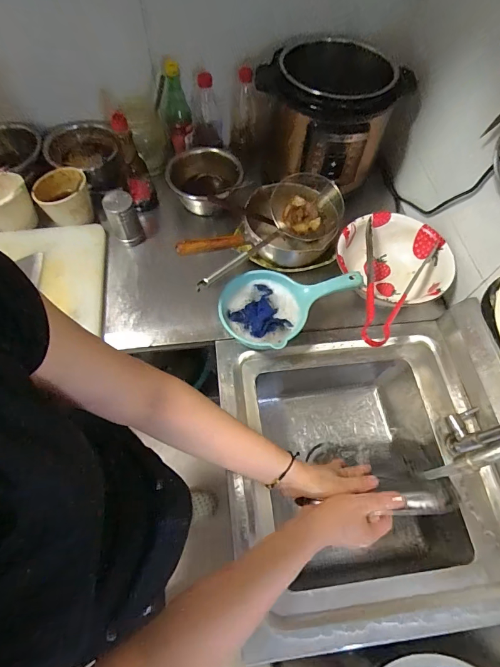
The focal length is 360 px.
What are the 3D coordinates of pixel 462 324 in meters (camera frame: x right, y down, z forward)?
(0.394, -0.017, 0.668)

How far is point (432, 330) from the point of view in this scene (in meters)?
0.73

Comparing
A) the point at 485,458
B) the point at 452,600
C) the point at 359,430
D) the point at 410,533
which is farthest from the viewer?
the point at 359,430

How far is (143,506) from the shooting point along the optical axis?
1.651ft

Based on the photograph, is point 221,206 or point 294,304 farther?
point 221,206

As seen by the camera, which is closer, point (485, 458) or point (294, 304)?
point (485, 458)

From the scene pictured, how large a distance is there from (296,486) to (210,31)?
0.94 metres

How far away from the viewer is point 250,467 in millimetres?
435

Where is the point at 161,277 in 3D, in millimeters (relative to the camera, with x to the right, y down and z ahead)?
(-187, -119, 764)

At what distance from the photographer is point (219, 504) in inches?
48.60

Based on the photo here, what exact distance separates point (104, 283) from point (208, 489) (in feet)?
2.67

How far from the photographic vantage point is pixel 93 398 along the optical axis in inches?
13.37

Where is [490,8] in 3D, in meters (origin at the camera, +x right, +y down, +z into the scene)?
(0.514, -0.695, 0.769)

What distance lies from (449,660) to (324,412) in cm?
43.5

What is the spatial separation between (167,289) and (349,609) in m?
0.62

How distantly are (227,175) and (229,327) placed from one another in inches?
17.17

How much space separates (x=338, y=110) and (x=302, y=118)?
71 millimetres

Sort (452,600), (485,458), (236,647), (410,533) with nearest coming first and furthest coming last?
1. (236,647)
2. (485,458)
3. (452,600)
4. (410,533)

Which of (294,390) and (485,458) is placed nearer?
(485,458)

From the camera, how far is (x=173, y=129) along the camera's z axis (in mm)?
812

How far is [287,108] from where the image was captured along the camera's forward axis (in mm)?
711

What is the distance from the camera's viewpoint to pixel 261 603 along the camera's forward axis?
35.8 centimetres

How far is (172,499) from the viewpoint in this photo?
1.730 feet
